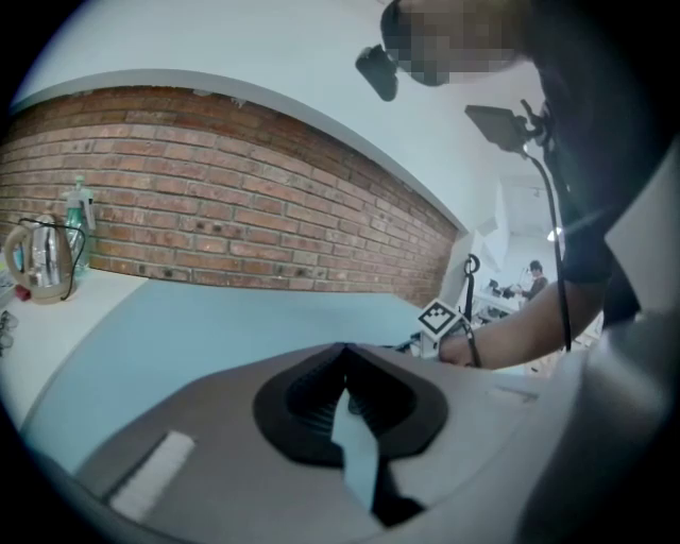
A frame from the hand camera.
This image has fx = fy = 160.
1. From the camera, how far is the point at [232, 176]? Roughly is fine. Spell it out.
Forty-three centimetres
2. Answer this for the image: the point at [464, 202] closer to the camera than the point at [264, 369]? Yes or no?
No
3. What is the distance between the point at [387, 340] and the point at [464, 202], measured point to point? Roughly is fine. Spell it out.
One hundred twenty-nine centimetres
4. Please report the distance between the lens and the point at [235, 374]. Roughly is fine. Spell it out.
Six centimetres
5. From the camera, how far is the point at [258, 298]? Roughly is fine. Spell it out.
Fifty-three centimetres
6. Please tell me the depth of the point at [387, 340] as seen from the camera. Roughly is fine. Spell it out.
Fifty-one centimetres
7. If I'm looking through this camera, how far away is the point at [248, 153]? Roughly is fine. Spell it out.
Forty-three centimetres
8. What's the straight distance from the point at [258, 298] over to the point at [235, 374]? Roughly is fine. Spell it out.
Fifty-three centimetres
